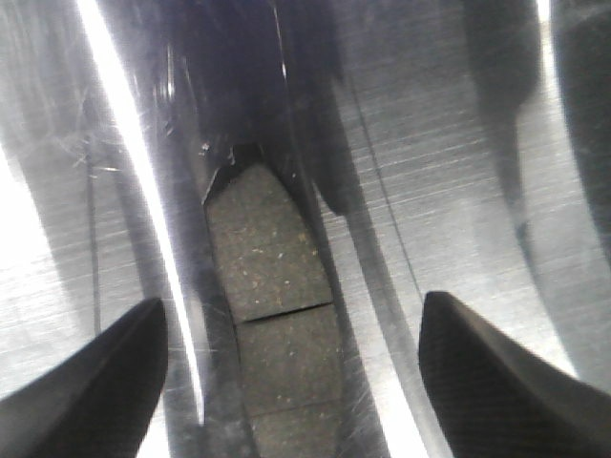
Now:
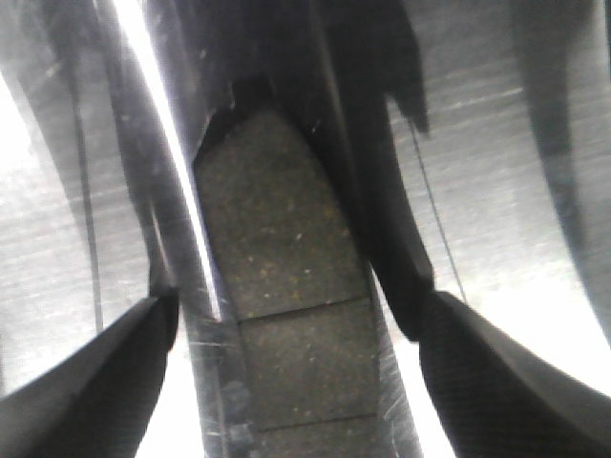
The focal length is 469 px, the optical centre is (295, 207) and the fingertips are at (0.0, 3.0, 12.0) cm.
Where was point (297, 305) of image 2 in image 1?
[279, 309]
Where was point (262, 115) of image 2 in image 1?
[254, 168]
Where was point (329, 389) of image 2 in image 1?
[305, 379]
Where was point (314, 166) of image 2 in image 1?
[291, 203]
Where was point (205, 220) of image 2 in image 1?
[211, 244]
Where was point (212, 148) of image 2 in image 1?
[218, 192]
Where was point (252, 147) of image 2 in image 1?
[247, 190]
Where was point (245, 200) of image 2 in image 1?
[241, 229]
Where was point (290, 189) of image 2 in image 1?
[274, 220]
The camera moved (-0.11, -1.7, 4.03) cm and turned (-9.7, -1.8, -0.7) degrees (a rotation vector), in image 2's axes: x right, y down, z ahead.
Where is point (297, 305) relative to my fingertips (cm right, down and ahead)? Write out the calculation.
Match in image 1: (279, 309)
Lens distortion: small
With the camera's turn undone = (279, 309) rotated by (9.7, 1.8, 0.7) degrees = (293, 228)
Disparity in y = 228 - 305 = -77 px
Pixels from centre = 228 - 207 = 21 px
Depth = (focal length * move down - pixels from centre * move ahead) / disparity = (469 * (-1.7) - 21 * 4.03) / (-77) = (-797.3 - 84.63) / (-77) = -881.93 / (-77) = 11.5 cm
Right of the camera = (x - centre x) * depth / focal length = (297 - 295) * 11.5 / 469 = 0.0 cm
Down from the camera = (y - centre y) * depth / focal length = (305 - 207) * 11.5 / 469 = 2.4 cm
From the fingertips = (right, down, depth) - fingertips = (0.0, 2.4, 11.5) - (0.0, 3.0, 12.0) = (0.0, -0.6, -0.5) cm
Between the fingers? yes
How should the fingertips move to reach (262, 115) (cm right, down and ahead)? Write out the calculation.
Match in image 1: (254, 168)
Lens distortion: small
With the camera's turn undone = (254, 168) rotated by (9.7, 1.8, 0.7) degrees = (269, 86)
Disparity in y = 86 - 115 = -29 px
Pixels from centre = 86 - 207 = -121 px
Depth = (focal length * move down - pixels from centre * move ahead) / disparity = (469 * (-1.7) - (-121) * 4.03) / (-29) = (-797.3 - (-487.63)) / (-29) = -309.67 / (-29) = 10.7 cm
Right of the camera = (x - centre x) * depth / focal length = (262 - 295) * 10.7 / 469 = -0.8 cm
Down from the camera = (y - centre y) * depth / focal length = (115 - 207) * 10.7 / 469 = -2.1 cm
From the fingertips = (right, down, depth) - fingertips = (-0.8, -2.1, 10.7) - (0.0, 3.0, 12.0) = (-0.8, -5.1, -1.3) cm
Between the fingers? no
